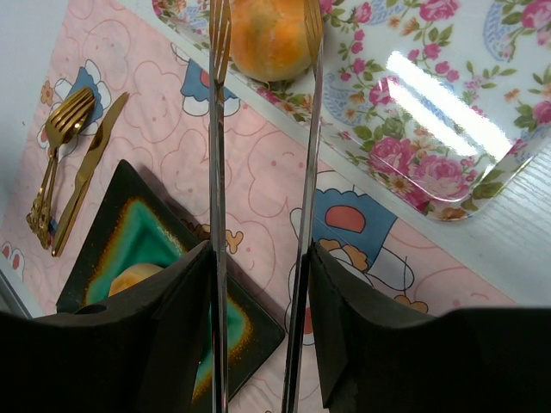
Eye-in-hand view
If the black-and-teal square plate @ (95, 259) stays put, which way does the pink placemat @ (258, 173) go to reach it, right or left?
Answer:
left
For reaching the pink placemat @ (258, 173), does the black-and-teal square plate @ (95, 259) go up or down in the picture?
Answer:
up
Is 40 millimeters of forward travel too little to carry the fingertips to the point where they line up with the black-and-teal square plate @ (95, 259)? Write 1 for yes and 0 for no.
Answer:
1
